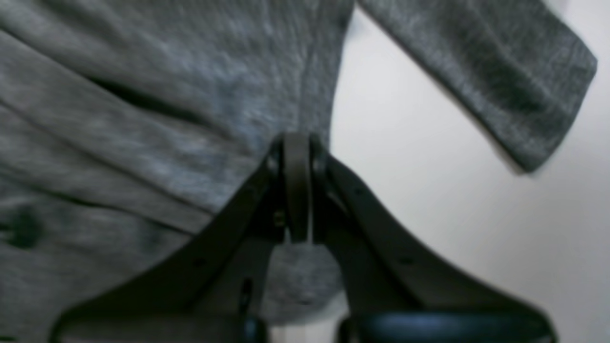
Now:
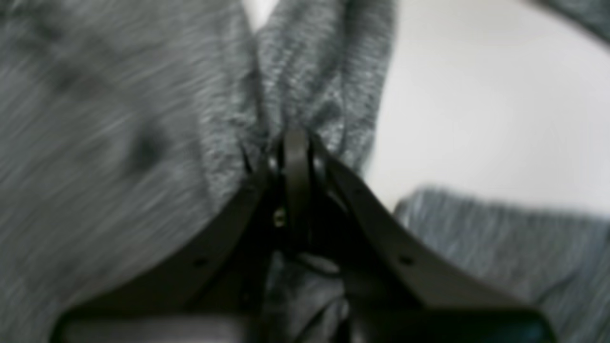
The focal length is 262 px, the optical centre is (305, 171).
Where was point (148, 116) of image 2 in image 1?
out of view
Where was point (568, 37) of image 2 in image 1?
out of view
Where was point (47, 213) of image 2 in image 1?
out of view
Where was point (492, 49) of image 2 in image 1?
out of view
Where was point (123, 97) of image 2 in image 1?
out of view
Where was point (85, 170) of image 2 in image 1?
out of view
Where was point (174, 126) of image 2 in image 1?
out of view
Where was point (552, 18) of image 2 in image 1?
out of view
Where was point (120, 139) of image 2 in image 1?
out of view
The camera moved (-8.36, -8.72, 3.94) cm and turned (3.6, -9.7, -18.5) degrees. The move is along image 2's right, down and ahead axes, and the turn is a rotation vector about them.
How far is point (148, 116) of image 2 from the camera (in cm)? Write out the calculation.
In image 1: out of view, so can't triangulate
Depth ≈ 13.7 cm
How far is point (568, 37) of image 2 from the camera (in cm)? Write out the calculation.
In image 1: out of view, so can't triangulate
Depth ≈ 13.3 cm
